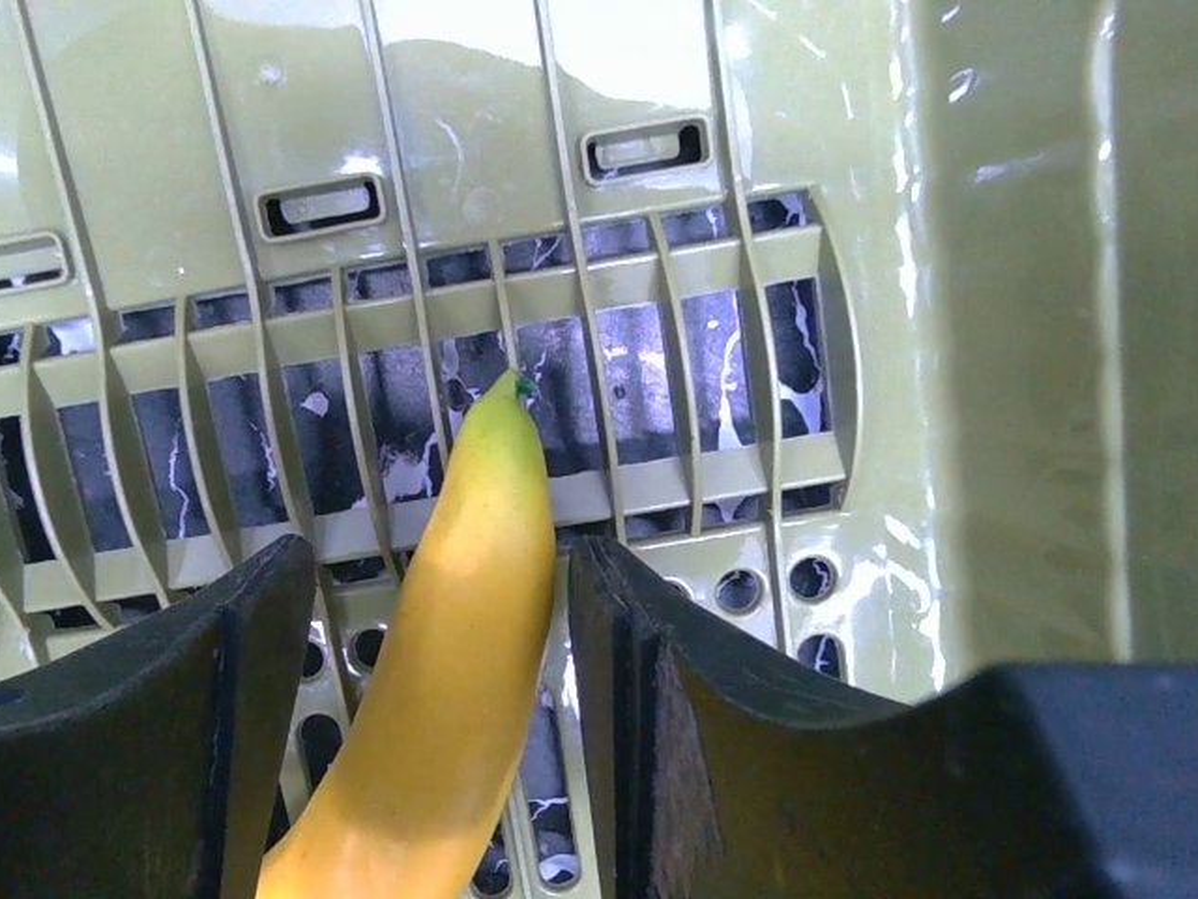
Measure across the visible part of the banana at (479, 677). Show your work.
Actual size ≈ 2.8 cm
Opposite edges: (388, 636), (533, 702)
Size in the image = √((533 - 388)² + (702 - 636)²) = 159 px
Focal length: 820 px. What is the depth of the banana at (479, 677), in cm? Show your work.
Distance from the camera = focal length · actual size / size in the image = 820 · 2.8 / 159 = 14.4 cm
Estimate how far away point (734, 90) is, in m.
0.154
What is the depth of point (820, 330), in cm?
16.1
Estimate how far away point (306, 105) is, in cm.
15.5
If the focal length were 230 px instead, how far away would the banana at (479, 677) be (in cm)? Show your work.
Distance from the camera = focal length · actual size / size in the image = 230 · 2.8 / 159 = 4.1 cm
